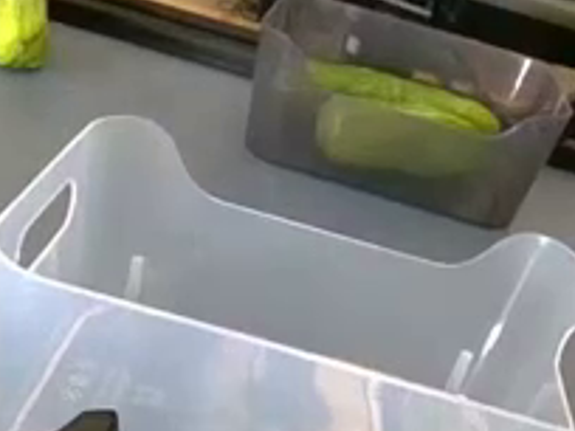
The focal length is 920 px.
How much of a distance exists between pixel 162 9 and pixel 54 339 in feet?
1.763

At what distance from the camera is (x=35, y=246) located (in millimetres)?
314

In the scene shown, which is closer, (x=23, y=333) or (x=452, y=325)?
(x=23, y=333)

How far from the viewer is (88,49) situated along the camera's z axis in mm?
692

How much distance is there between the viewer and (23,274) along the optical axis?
24.7cm

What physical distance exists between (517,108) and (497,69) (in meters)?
0.029

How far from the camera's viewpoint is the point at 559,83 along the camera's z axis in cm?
58.3

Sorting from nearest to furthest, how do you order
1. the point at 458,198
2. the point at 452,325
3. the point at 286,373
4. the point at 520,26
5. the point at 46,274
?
the point at 286,373, the point at 46,274, the point at 452,325, the point at 458,198, the point at 520,26

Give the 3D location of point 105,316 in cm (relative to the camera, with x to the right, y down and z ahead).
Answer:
(-5.0, 2.8, 25.0)

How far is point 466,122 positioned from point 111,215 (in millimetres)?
289

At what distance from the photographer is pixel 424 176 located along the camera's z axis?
1.848 ft

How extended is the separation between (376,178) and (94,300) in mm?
342

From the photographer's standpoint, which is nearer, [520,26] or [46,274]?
[46,274]

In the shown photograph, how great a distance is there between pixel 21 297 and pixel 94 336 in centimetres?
2.3

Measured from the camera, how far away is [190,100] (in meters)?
0.648

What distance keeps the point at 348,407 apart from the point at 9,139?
0.332m

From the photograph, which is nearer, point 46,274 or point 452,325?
point 46,274

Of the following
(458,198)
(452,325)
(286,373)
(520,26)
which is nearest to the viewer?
(286,373)

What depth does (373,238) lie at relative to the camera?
1.724ft

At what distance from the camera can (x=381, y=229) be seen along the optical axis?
53.6 cm

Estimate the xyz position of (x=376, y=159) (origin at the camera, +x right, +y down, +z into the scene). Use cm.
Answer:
(5.4, -3.3, 56.4)

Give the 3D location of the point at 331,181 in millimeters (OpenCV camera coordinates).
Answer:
(27, -20, 578)

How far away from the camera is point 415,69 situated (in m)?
0.617
